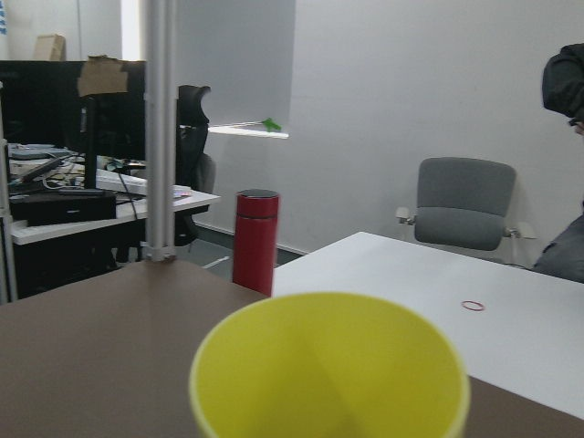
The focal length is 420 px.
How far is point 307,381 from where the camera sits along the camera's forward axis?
14.6cm

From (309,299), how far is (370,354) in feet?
0.09

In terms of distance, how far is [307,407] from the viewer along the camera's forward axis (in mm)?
146

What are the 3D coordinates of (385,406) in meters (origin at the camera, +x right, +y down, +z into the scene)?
(0.031, 0.061, 0.140)

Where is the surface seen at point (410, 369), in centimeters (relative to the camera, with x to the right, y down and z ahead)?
(3.7, 4.7, 13.4)

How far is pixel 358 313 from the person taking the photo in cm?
14.5

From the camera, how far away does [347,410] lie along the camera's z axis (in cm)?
14.7

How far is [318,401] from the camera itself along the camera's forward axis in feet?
0.48

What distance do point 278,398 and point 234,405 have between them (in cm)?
1.9

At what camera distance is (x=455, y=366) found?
113 millimetres

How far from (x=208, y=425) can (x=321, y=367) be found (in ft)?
0.16

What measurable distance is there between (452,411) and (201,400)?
0.07m

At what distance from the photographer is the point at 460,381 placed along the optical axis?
10.9 centimetres

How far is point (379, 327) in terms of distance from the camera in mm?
142

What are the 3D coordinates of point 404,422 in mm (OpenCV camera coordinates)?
(35, 62, 131)

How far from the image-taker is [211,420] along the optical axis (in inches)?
4.58
